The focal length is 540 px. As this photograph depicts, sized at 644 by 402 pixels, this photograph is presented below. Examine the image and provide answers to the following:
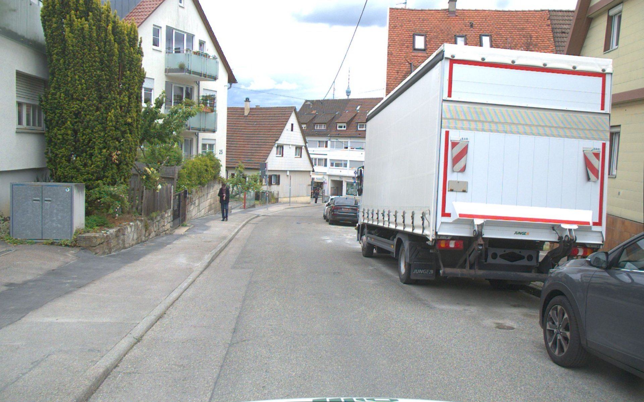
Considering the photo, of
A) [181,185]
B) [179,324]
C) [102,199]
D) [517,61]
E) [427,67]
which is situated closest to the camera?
[179,324]

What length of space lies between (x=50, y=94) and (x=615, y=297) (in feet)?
43.2

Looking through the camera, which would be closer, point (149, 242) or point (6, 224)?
point (6, 224)

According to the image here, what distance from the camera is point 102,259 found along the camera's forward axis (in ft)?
33.8

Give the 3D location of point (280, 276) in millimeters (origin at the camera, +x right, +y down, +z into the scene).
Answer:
(-887, 1423, 10212)

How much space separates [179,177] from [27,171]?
33.6 ft

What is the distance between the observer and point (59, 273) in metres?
8.53

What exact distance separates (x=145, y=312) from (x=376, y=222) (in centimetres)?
652

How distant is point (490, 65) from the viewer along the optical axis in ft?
25.3

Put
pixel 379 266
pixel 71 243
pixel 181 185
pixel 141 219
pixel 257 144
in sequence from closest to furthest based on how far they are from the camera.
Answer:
pixel 71 243
pixel 379 266
pixel 141 219
pixel 181 185
pixel 257 144

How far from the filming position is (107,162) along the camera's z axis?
12316mm

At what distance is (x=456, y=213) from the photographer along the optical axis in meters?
7.59

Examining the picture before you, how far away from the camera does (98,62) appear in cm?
1193

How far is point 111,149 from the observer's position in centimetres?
1229

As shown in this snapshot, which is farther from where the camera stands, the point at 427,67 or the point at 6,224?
the point at 6,224

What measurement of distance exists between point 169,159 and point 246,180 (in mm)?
34366

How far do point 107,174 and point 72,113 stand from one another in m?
1.45

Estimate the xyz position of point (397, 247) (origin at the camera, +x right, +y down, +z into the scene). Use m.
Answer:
(1.37, 0.91, 10.48)

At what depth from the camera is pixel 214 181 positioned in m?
29.6

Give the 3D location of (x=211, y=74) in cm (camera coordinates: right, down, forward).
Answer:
(-633, -638, 2951)

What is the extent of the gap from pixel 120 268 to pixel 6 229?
270 centimetres

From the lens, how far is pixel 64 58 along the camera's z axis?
11.6m
